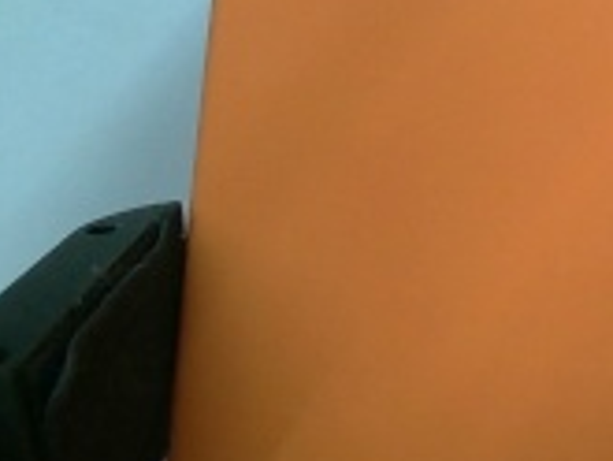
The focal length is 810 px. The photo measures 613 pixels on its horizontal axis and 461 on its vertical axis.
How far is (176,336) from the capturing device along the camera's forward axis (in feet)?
0.286

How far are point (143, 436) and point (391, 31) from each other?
5.0cm

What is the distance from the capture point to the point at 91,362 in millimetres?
72

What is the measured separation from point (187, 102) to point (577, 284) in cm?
14.6

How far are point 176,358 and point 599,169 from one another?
0.049 m

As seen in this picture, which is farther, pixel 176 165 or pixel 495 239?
pixel 176 165

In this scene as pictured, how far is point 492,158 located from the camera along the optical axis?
85mm

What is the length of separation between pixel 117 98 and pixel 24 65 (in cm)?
2.4

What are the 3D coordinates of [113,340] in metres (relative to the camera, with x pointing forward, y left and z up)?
(0.075, 0.017, -0.010)

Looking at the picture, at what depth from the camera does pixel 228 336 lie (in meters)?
0.085

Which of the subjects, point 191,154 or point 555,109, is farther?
point 191,154

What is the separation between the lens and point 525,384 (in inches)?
3.11

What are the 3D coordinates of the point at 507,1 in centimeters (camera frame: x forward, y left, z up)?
(8.9, -2.3, 2.6)

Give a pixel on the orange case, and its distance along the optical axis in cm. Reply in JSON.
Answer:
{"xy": [507, 265], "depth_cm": 8.2}

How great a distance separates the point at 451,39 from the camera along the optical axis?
89mm

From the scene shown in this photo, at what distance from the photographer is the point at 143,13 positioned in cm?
21.6

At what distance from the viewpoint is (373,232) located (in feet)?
0.280
